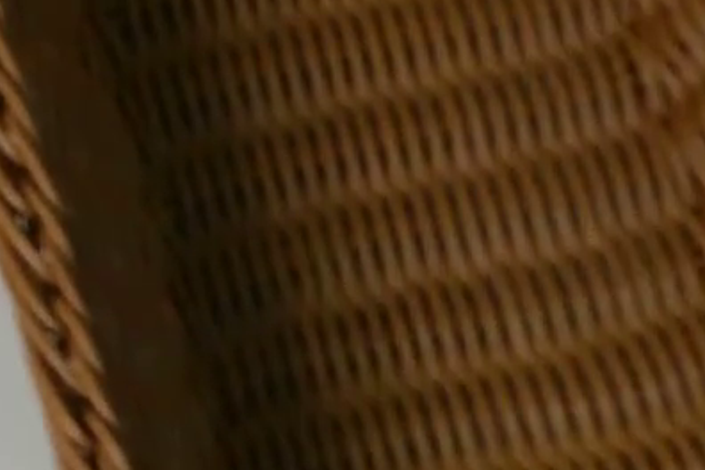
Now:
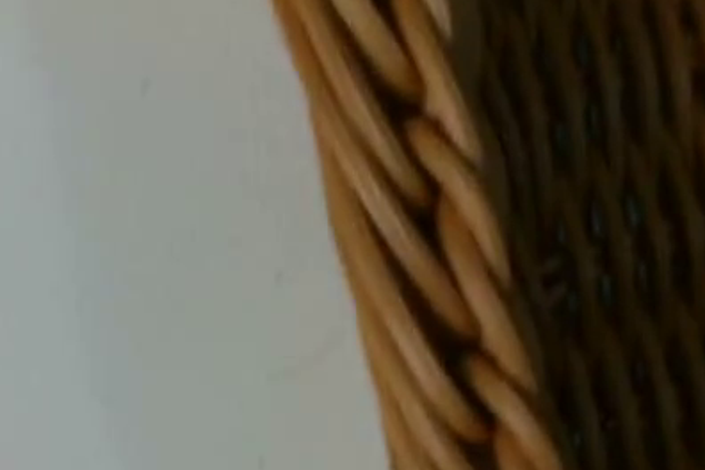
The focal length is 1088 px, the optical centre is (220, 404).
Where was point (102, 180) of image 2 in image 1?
out of view
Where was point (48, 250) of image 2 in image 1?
out of view
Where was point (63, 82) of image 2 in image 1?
out of view
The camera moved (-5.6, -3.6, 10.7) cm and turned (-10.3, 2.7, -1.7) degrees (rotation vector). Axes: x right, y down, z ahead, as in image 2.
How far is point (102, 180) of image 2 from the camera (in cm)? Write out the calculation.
Match in image 1: out of view, so can't triangulate
Depth ≈ 17.3 cm
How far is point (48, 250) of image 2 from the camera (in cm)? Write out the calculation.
Match in image 1: out of view, so can't triangulate
Depth ≈ 17.3 cm
